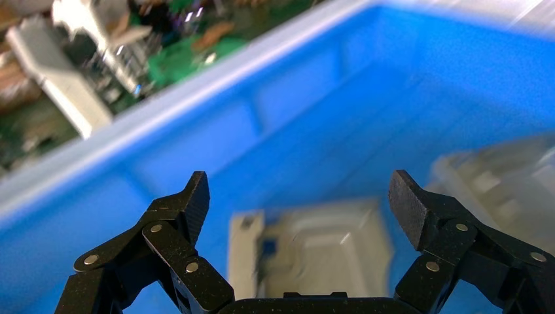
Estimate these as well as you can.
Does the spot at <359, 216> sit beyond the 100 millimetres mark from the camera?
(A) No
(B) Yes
B
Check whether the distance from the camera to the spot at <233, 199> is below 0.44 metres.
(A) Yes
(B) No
A
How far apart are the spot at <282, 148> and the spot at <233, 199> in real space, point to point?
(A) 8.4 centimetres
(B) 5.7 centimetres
A
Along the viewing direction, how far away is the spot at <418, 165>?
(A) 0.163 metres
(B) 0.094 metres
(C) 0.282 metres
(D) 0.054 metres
C
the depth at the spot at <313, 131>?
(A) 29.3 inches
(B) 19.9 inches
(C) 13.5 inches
C
